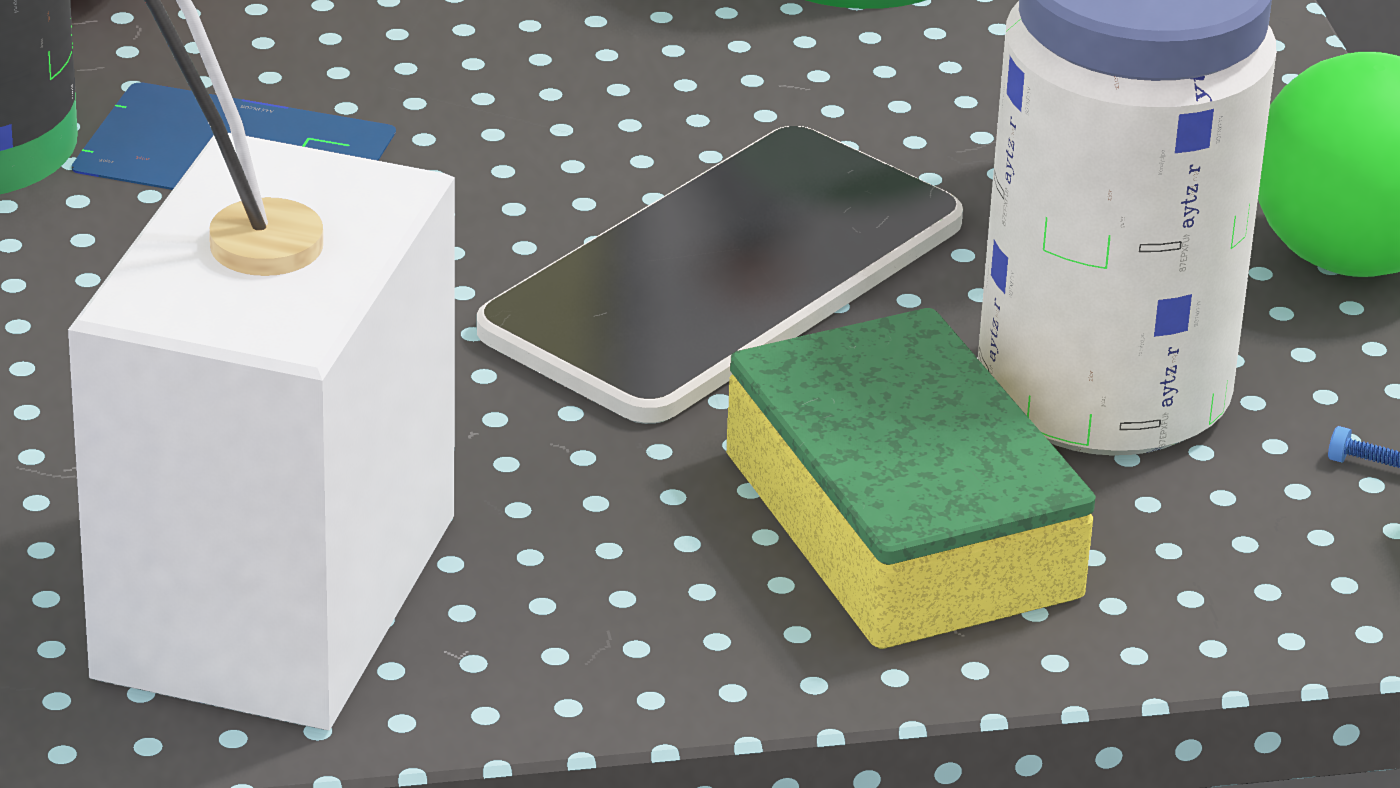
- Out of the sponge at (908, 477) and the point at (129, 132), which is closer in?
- The sponge at (908, 477)
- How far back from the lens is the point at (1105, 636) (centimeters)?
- 112.8 centimetres
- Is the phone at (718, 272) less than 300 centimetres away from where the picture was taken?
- Yep
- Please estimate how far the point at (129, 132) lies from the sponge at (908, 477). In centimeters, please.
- 31.2 centimetres
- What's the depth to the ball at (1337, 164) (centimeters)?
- 123.1 centimetres
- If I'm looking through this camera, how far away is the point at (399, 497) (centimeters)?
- 110.4 centimetres
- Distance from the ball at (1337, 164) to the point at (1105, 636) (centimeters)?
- 18.1 centimetres
